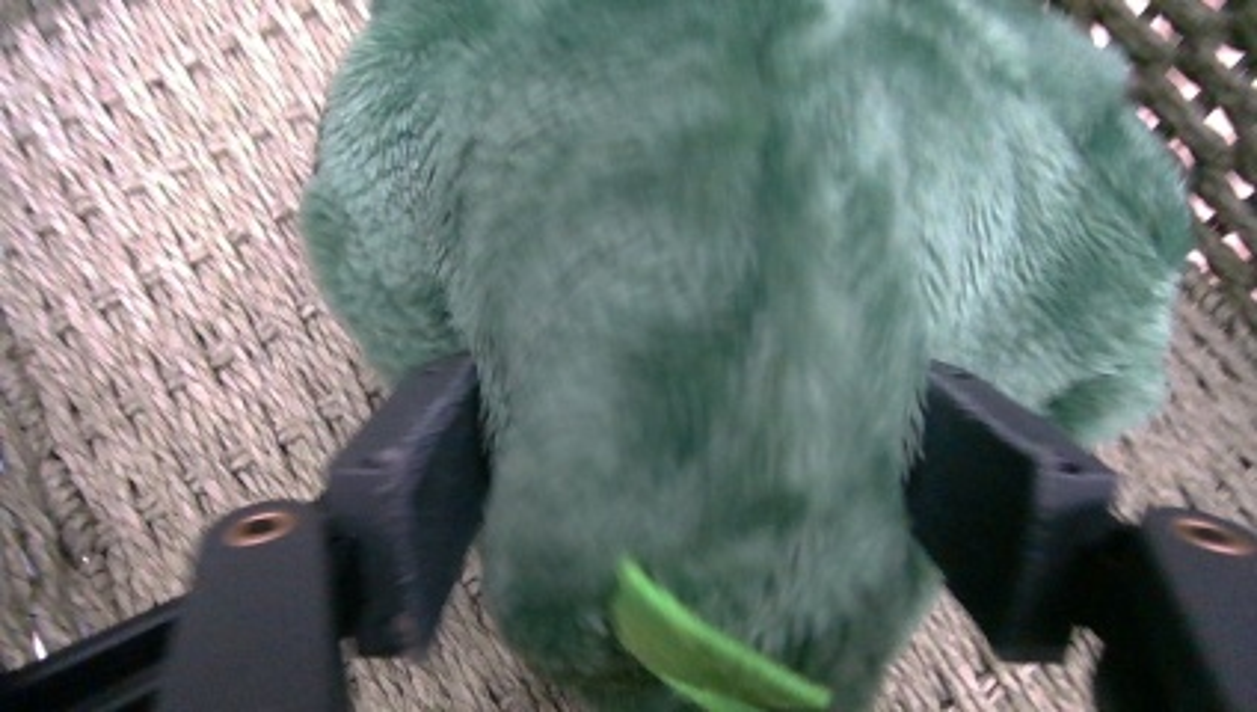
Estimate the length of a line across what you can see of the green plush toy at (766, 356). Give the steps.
Real span: about 12.4 cm
Edges: (372, 356), (1160, 356)
Apparent span = 1160 - 372 = 788 px
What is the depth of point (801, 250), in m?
0.083
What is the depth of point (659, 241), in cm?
8.4
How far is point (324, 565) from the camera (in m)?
0.061
